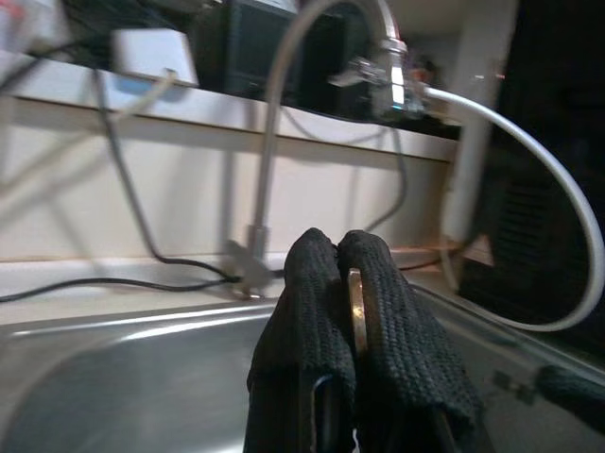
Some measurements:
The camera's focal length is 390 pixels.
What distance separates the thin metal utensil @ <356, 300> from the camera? Somewhere near 0.068 m.
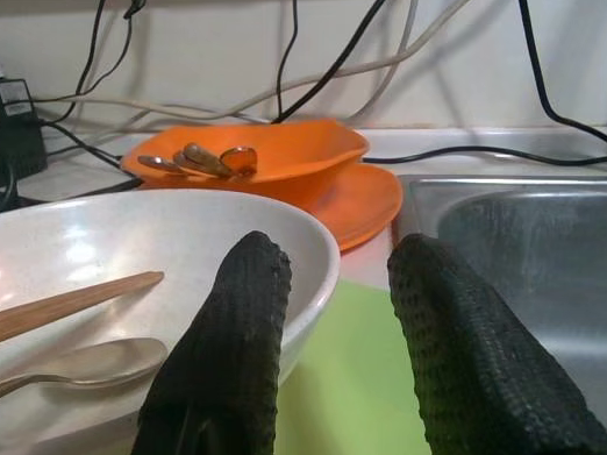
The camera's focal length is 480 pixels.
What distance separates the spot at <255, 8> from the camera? Somewhere near 0.509 m.
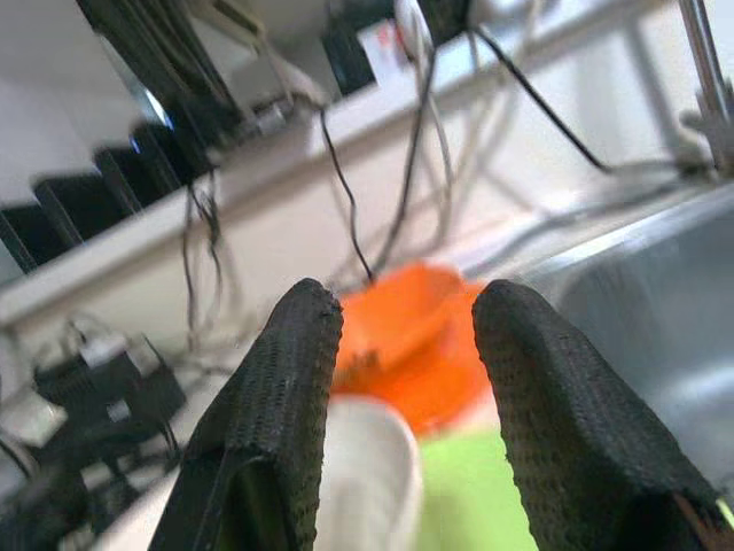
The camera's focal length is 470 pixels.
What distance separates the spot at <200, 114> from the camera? Somewhere near 0.571 m.
